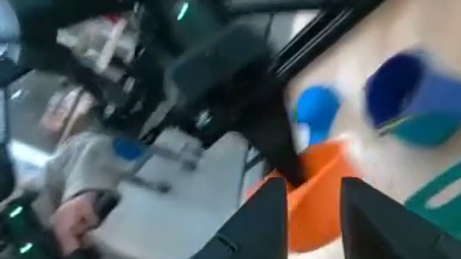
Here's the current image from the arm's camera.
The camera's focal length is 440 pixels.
Q1. Suppose the dark blue measuring cup near (x=422, y=101) leans over sideways onto the orange cup near (x=313, y=198). Which side of the dark blue measuring cup near (x=422, y=101) should be propped, left or right, camera's view?
A1. Left.

Q2. To shift a digital zoom from framing the dark blue measuring cup near (x=422, y=101) to framing the orange cup near (x=313, y=198), which horizontal direction must the view pan in the image, right or left?
A2. Left.

Q3. With y measured upward from the image's bottom edge, which of the orange cup near (x=313, y=198) or the dark blue measuring cup near (x=422, y=101) comes first when sorting by y descending?
A3. The dark blue measuring cup.

